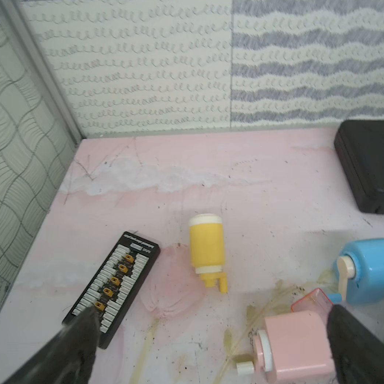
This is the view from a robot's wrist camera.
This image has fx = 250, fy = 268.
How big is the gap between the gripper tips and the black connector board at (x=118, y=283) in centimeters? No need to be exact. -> Around 31 centimetres, I'd say.
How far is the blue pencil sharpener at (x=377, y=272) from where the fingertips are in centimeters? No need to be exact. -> The fingertips are 28 centimetres from the blue pencil sharpener at (x=377, y=272).
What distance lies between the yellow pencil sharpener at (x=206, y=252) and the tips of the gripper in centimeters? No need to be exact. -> That's about 22 centimetres.
